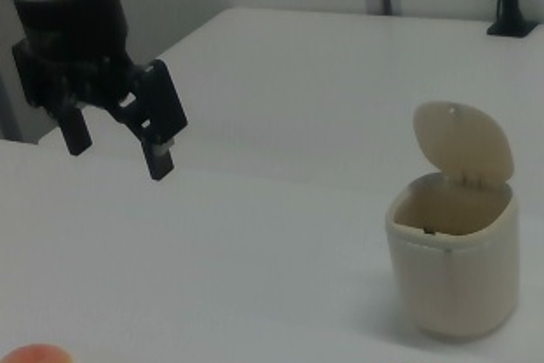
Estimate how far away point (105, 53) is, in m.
0.791
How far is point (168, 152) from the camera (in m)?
0.850
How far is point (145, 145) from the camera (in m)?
0.837
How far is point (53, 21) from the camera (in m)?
0.764
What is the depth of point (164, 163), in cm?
85.0
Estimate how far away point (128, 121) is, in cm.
82.3
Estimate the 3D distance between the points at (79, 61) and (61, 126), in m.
0.112
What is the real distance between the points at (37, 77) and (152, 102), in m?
0.129
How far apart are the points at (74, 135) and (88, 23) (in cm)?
14.7
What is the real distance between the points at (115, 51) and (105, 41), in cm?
1.3
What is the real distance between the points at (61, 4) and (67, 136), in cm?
15.0
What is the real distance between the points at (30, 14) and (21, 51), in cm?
8.6
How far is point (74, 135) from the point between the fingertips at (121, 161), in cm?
4.7
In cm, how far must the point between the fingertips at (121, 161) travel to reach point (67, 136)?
5.0
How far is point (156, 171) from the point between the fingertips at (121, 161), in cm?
5.1
